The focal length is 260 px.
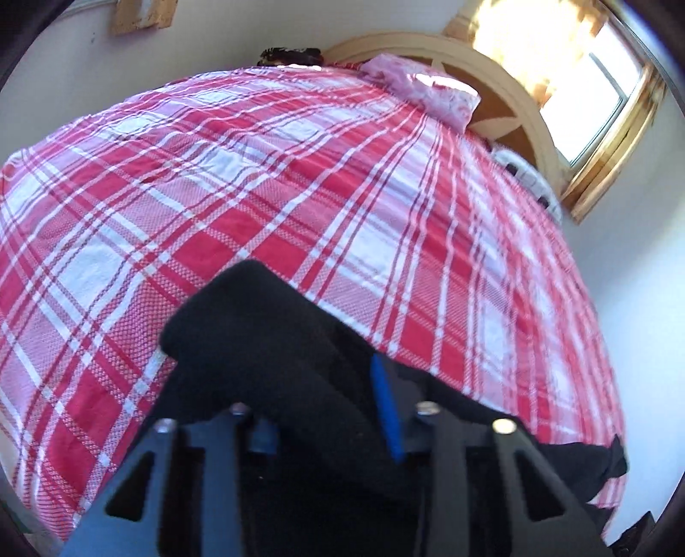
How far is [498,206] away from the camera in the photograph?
0.535 m

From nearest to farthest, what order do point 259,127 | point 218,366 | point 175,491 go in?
1. point 175,491
2. point 218,366
3. point 259,127

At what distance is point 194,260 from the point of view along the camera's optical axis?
156 millimetres

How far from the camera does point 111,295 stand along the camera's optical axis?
11.9 centimetres

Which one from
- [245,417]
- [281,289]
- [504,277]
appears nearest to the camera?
[245,417]

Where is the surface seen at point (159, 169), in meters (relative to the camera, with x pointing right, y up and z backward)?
(-0.161, 0.113, -0.182)

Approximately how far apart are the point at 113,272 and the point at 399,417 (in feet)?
0.592

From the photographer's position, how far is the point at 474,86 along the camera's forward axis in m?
1.044

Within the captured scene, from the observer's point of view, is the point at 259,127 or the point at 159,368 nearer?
the point at 159,368

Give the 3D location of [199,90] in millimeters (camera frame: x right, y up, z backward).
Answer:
(-234, 350, -306)

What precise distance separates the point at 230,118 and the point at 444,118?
1013 mm

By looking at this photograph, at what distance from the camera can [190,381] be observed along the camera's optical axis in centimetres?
10.8

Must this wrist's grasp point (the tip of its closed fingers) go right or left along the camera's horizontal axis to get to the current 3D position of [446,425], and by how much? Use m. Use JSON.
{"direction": "right", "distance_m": 0.035}

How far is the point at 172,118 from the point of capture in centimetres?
23.1

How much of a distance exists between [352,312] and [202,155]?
212mm

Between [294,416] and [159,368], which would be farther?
[159,368]

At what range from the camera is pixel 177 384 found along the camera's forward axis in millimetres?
108

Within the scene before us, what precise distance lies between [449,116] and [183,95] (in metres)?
1.053

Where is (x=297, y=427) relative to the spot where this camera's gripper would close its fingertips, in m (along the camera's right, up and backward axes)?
(-0.013, -0.013, 0.047)

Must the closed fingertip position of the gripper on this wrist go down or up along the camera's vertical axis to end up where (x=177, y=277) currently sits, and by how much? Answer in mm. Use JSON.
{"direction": "up", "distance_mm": 44}

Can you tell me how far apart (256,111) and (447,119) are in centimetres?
96.5

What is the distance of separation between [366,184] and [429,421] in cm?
27.8

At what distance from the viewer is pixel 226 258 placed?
16.8 cm

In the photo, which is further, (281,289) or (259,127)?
(259,127)

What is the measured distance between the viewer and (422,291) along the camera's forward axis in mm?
234

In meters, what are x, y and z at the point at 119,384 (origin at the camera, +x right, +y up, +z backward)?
(-0.117, -0.050, -0.100)

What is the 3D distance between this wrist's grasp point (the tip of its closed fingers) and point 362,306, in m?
0.071
